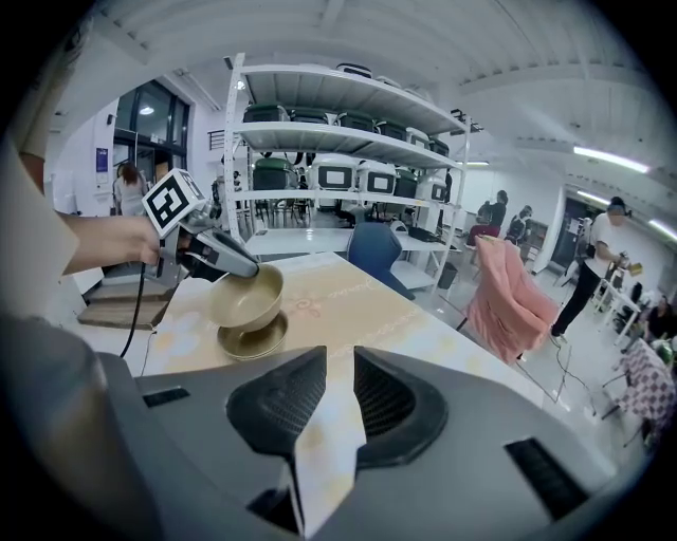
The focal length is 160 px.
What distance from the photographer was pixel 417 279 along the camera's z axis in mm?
1770

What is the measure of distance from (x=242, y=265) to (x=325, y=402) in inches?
9.07

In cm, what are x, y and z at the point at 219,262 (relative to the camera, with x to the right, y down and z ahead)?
(-17.2, -0.8, 19.6)

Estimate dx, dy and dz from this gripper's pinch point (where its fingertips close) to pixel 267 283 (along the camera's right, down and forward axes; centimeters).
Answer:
(-11.5, -2.7, 14.4)

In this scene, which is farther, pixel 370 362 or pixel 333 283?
pixel 333 283

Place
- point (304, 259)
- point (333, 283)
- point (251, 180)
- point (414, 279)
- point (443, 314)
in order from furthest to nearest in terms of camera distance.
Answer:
point (414, 279)
point (443, 314)
point (251, 180)
point (304, 259)
point (333, 283)

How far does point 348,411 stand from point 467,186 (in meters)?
6.378

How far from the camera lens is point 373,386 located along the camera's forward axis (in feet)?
0.256

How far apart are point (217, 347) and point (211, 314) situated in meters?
0.112

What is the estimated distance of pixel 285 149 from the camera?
4.046 feet

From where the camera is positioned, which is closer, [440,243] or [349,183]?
[349,183]

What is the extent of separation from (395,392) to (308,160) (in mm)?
1754

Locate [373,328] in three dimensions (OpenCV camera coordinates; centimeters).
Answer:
(7.0, 12.5, 31.8)

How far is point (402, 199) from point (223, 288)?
131.5 centimetres

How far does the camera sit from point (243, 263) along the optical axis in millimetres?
218

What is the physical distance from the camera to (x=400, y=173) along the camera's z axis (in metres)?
1.197

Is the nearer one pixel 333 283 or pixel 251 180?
pixel 333 283

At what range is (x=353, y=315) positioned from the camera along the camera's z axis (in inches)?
13.84

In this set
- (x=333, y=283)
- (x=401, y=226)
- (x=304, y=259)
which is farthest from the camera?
(x=401, y=226)

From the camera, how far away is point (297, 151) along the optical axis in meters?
1.286

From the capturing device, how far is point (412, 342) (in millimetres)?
281

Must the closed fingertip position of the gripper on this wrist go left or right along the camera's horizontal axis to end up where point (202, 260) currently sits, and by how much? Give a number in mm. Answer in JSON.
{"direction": "left", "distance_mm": 189}

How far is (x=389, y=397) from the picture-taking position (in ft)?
0.216

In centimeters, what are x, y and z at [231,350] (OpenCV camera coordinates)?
(-17.4, 13.1, 20.9)

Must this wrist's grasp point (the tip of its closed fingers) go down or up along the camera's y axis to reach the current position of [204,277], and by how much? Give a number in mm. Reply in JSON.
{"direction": "up", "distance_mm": 37}

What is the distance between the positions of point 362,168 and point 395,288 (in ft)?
2.983

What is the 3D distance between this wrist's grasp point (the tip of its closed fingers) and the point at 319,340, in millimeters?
197
